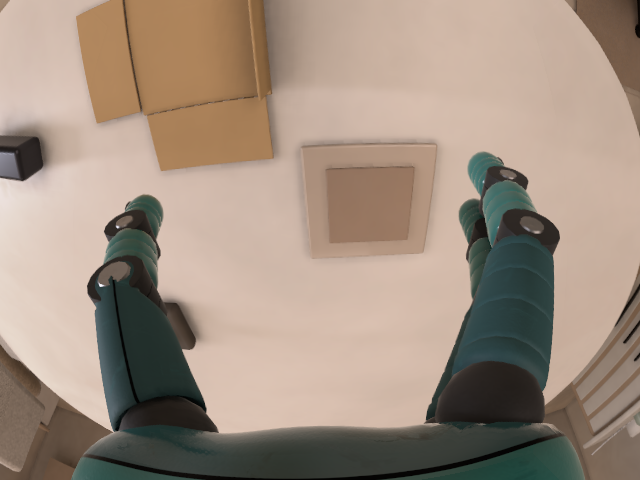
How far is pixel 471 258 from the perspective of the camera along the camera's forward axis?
10.6cm

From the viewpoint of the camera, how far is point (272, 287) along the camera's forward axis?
38.5cm

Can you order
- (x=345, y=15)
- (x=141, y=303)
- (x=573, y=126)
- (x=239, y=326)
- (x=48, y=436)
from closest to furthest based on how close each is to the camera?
(x=141, y=303), (x=345, y=15), (x=573, y=126), (x=239, y=326), (x=48, y=436)

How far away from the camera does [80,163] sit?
283mm

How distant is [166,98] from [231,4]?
0.342ft

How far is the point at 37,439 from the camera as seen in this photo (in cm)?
252.7

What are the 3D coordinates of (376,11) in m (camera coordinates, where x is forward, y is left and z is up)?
(0.209, -0.047, 0.189)

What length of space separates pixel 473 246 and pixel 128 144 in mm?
322

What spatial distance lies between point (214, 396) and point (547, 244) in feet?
2.181

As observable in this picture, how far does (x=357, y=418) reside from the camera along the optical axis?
624 mm

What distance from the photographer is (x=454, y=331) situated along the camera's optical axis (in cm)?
44.0

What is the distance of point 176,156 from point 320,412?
1.874 ft

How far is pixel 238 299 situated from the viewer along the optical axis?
15.69 inches

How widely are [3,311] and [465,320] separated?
0.910 meters

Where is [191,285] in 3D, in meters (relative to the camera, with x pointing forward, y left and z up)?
(0.386, 0.168, -0.060)

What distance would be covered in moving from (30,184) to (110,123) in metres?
0.184

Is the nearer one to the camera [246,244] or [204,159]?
[204,159]

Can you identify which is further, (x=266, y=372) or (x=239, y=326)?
(x=266, y=372)

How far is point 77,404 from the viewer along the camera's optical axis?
0.747m

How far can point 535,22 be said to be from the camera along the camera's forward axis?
0.645ft

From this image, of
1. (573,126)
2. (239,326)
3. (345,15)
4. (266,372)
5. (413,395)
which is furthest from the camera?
(413,395)

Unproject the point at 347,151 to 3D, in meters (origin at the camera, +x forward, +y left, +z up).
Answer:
(0.278, -0.025, 0.081)

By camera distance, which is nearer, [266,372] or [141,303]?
[141,303]
